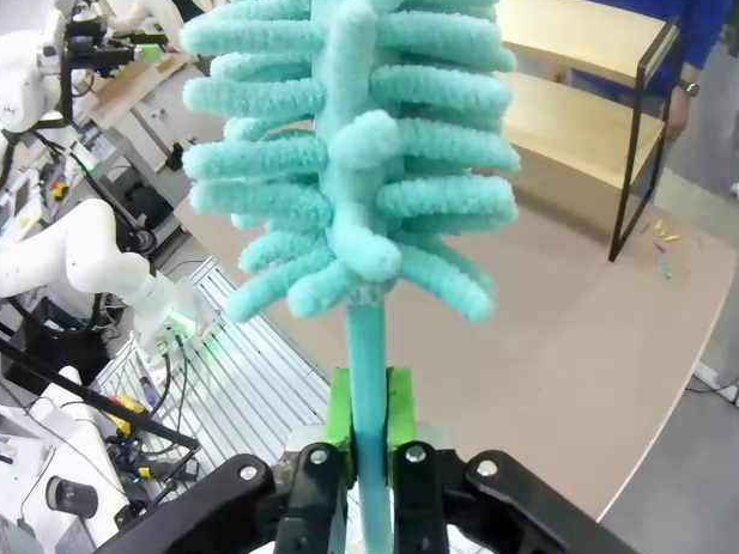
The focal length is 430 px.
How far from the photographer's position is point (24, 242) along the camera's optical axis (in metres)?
0.743

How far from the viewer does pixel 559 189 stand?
0.744 metres

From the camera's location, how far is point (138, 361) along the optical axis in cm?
103.7

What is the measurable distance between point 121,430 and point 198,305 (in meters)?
0.377

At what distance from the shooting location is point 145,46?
58.6 cm

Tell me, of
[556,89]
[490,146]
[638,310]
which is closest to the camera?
[490,146]

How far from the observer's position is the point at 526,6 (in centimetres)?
52.3

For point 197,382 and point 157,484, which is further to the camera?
point 197,382

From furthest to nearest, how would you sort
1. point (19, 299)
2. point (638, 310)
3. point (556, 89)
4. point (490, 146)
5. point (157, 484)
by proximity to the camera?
point (19, 299), point (157, 484), point (556, 89), point (638, 310), point (490, 146)

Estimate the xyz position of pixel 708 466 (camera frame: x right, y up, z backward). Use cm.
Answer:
(111.3, -61.5, -100.9)

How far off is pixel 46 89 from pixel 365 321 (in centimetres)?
78.1

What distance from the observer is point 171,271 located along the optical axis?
92.81 inches

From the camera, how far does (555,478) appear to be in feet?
1.634

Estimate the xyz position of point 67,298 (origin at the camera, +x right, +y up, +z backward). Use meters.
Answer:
(-1.752, -0.122, -2.093)

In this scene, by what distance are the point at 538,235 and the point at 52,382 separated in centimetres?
79.7

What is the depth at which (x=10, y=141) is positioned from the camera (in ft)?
1.968

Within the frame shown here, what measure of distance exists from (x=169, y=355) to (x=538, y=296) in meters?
0.834

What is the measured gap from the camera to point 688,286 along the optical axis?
56.2 centimetres

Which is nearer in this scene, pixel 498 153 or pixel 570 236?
pixel 498 153

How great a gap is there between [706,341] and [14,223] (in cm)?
291.4

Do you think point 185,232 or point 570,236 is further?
point 185,232

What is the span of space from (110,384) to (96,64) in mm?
866

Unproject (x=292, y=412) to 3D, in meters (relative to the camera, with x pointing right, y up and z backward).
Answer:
(-0.153, -0.271, -0.831)
